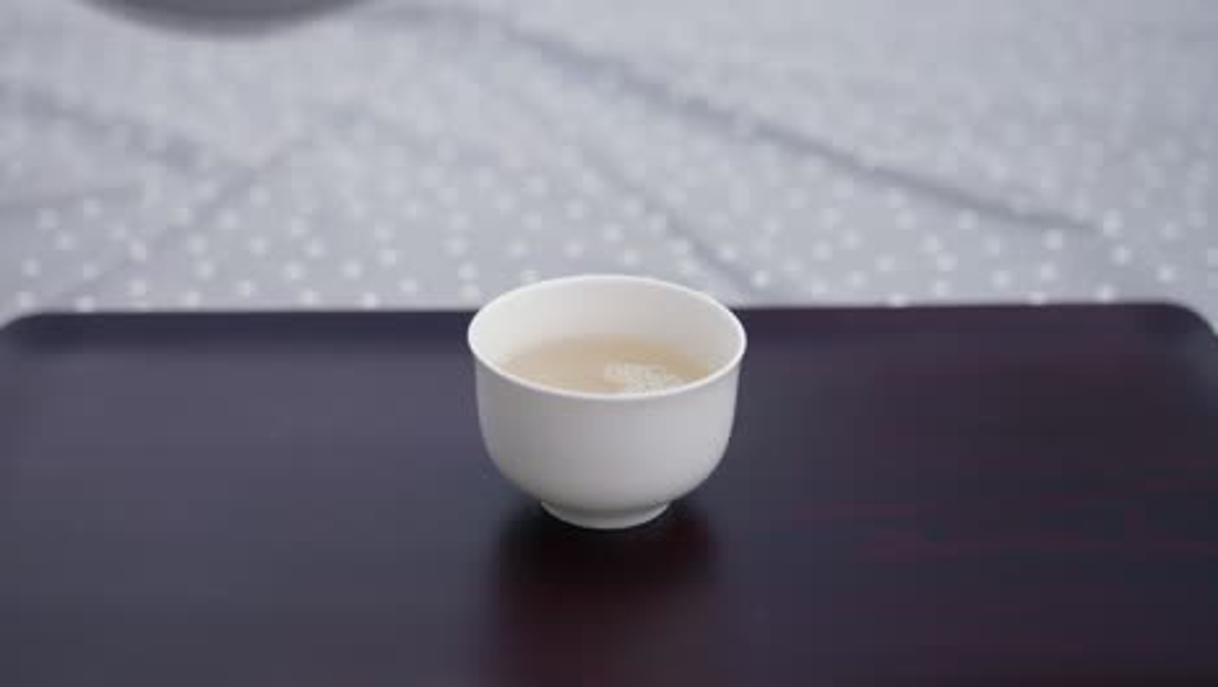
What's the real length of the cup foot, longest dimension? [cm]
approx. 3.9 centimeters
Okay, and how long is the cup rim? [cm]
approx. 8.4 centimeters
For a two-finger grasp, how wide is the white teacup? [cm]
approx. 7.7 centimeters
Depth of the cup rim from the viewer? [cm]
approx. 59.2 centimeters
